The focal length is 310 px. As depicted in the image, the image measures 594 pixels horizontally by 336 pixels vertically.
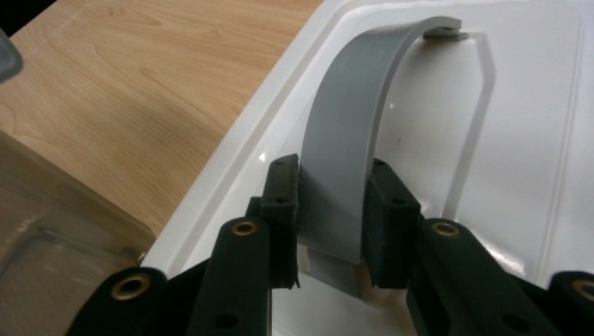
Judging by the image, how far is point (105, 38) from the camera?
0.31 meters

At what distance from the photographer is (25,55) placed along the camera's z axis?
0.34m

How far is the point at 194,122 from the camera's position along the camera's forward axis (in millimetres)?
213

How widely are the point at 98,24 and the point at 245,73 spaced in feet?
0.76

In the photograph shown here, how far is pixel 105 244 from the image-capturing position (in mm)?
179

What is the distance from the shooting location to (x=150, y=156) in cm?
20.8

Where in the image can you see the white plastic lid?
[491,174]

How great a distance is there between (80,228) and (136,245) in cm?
4.7

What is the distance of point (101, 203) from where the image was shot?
196 millimetres

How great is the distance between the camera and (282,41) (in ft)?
0.76

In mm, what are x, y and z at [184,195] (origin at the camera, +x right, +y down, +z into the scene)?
(-67, 17, 182)

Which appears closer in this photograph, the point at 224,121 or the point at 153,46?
the point at 224,121

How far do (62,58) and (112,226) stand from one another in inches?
9.51

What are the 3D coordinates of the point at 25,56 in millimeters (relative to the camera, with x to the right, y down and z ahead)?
(-306, -126, 342)

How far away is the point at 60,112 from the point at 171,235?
195mm

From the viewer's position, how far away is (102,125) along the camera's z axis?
0.24 meters

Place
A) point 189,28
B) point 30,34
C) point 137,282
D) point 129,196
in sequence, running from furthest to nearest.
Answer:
point 30,34
point 189,28
point 129,196
point 137,282

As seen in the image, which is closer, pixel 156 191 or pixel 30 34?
pixel 156 191
